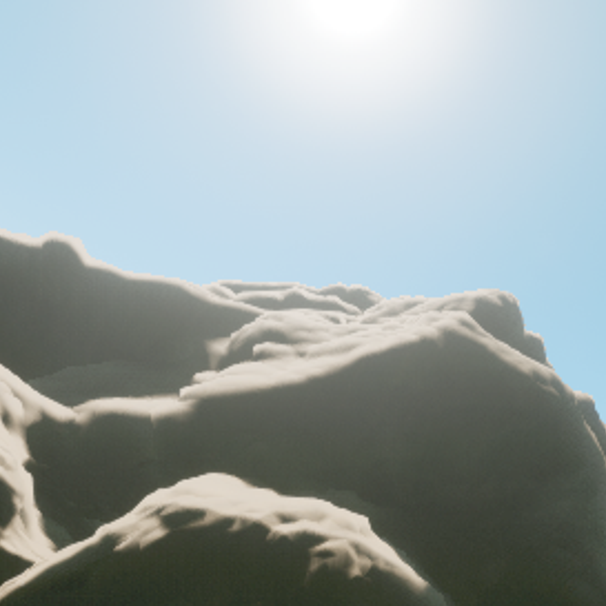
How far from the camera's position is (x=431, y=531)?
29.6m

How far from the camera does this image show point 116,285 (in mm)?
47426

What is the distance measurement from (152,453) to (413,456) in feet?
37.0

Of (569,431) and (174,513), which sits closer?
(174,513)

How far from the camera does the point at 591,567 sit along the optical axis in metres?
31.0

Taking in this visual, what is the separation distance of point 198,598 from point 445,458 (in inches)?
666

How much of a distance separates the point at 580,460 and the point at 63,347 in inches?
1235

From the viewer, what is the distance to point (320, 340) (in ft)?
132

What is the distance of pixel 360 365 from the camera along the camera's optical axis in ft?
113

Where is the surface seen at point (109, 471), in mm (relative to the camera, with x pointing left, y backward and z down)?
(7047, -29278, 6708)

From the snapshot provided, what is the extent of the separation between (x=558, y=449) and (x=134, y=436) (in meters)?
19.7

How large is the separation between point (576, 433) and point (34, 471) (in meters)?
25.0

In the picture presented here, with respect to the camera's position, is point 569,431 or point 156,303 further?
point 156,303

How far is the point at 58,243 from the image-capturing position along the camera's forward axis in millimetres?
47775

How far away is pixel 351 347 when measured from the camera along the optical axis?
36.6 meters

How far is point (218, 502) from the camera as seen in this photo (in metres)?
21.2

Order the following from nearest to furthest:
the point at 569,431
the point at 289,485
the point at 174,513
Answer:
the point at 174,513, the point at 289,485, the point at 569,431

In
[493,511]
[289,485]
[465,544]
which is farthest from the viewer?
[493,511]

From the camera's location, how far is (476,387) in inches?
1404

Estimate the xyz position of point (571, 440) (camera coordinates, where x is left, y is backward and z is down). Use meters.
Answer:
(-14.12, -34.82, 7.35)

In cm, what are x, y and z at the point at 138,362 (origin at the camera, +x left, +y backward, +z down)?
(850, -4218, 363)

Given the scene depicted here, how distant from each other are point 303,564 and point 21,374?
3139 cm

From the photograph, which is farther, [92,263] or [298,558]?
[92,263]
